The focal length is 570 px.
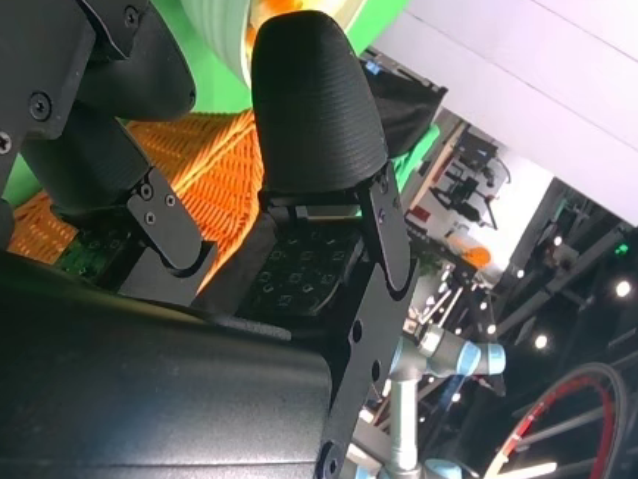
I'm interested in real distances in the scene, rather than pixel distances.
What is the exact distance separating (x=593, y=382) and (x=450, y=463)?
12.708 feet

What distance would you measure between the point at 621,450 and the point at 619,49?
122.18 inches

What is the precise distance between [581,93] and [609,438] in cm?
297.6

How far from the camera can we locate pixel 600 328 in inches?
217.88

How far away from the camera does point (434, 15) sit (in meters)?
2.75

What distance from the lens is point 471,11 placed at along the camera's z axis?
2613mm

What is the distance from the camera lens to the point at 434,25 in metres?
2.79

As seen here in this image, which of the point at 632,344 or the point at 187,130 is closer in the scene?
the point at 187,130

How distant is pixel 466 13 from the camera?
2.64 meters

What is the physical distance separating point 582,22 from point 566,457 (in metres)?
4.11

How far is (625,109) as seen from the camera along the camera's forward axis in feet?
8.15

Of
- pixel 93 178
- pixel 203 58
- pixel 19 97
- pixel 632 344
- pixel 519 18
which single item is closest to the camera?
pixel 19 97

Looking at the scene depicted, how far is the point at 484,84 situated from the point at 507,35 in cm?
31.1

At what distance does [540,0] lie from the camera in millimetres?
2387

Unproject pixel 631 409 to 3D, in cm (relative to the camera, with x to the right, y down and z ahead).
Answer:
(243.1, 132.4, 429.7)

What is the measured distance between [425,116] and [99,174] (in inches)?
48.16

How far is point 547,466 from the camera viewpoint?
4.96 m

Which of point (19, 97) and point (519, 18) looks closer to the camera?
point (19, 97)

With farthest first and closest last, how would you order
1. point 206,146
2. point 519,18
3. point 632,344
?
point 632,344 > point 519,18 > point 206,146

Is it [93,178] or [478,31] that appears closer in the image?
[93,178]

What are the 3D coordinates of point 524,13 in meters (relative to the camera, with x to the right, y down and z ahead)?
(0.918, -1.012, 2.469)

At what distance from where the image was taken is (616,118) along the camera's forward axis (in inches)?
99.88

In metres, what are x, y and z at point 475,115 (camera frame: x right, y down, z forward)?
(0.848, -0.673, 3.023)
